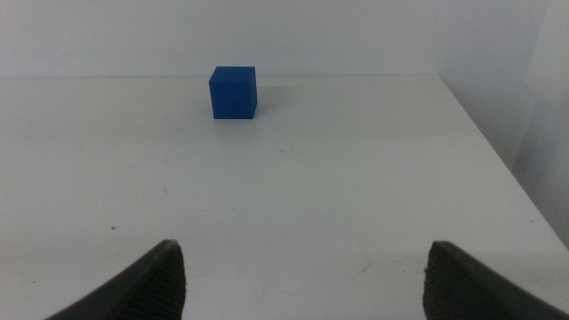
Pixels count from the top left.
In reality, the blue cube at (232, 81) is 57 millimeters wide.
